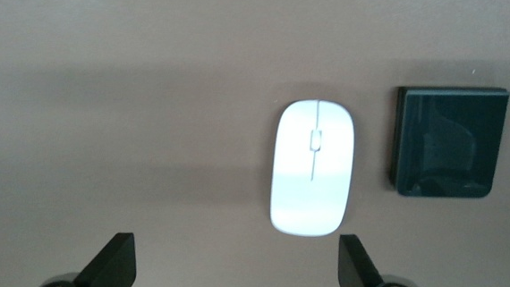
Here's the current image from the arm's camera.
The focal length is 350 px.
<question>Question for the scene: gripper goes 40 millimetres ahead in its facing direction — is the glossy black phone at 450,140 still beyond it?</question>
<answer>Yes.</answer>
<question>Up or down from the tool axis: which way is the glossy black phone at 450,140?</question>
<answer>Up.</answer>
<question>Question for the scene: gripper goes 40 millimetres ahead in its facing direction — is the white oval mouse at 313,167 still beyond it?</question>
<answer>Yes.</answer>
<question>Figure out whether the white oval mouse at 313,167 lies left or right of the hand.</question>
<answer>Right.</answer>
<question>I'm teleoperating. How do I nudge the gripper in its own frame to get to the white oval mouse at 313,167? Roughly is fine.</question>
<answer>Right: 5 centimetres, up: 2 centimetres, forward: 9 centimetres.</answer>
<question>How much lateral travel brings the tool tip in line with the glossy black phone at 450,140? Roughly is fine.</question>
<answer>Right: 15 centimetres.</answer>
